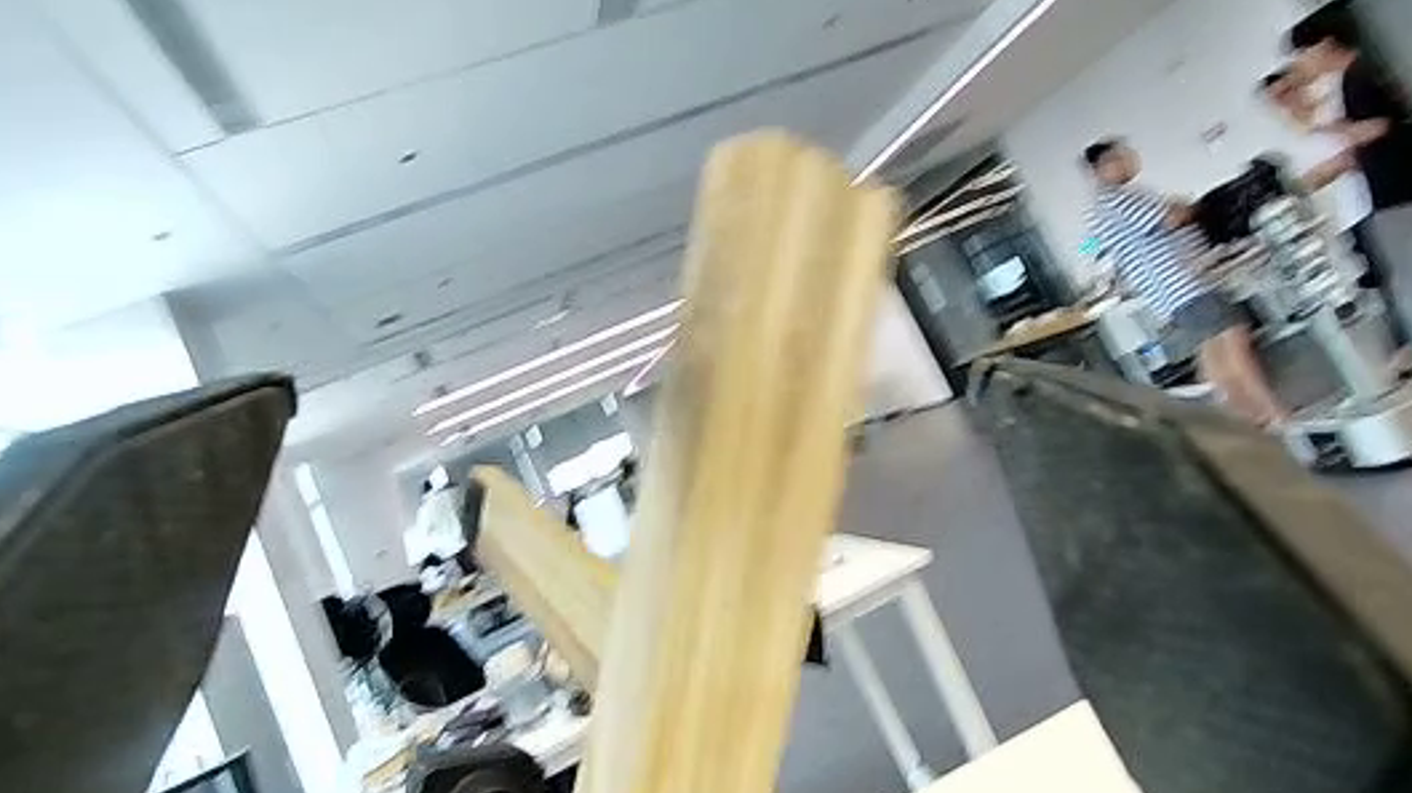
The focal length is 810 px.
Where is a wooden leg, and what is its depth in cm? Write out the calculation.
Position in the image: (727, 500)
Edges: (641, 493), (830, 533)
Apparent size = √((830 - 641)² + (533 - 493)²) = 193 px
Actual size ≈ 2.1 cm
Distance = focal length · actual size / apparent size = 810 · 2.1 / 193 = 8.8 cm
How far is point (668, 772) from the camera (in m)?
0.079
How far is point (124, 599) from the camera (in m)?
0.065
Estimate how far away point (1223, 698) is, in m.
0.056
